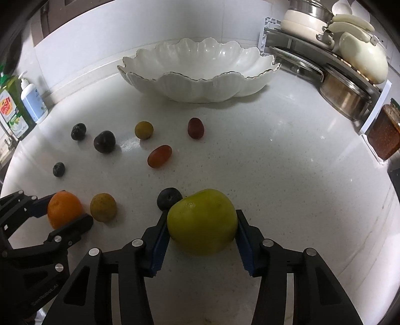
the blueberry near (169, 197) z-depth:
0.124 meters
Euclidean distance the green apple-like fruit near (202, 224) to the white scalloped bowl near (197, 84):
0.141 meters
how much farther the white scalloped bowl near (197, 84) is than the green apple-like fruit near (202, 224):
0.066 meters
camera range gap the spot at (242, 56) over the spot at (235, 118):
0.066 meters
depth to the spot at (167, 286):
0.095 meters
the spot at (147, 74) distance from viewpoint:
0.247 meters
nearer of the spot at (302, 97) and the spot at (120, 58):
the spot at (302, 97)
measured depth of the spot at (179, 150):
0.168 meters
